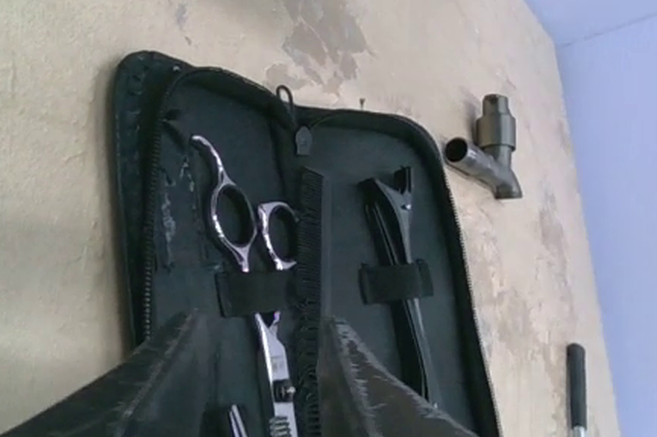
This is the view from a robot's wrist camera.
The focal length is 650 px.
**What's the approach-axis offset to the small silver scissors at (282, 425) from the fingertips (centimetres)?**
2.2

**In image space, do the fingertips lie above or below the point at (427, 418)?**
above

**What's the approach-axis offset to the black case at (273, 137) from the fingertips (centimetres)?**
12.9

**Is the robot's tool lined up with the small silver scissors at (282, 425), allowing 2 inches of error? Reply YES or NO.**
NO

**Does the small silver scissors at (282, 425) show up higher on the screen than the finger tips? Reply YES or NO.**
NO

